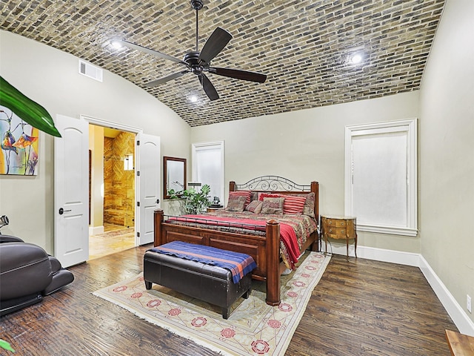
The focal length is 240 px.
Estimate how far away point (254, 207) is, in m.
4.793
